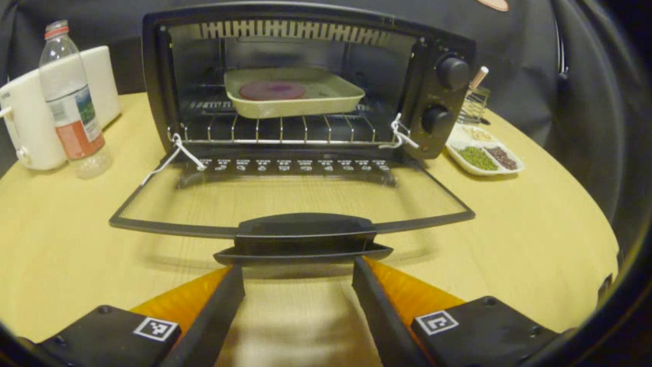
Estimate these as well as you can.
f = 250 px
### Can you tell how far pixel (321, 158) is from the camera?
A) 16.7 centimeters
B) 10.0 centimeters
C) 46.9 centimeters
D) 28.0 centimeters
D

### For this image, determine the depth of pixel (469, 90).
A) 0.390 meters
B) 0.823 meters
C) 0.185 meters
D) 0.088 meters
A

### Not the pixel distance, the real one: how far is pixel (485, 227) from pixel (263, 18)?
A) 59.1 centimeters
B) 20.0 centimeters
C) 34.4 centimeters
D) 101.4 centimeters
C

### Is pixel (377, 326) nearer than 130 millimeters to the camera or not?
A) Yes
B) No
A

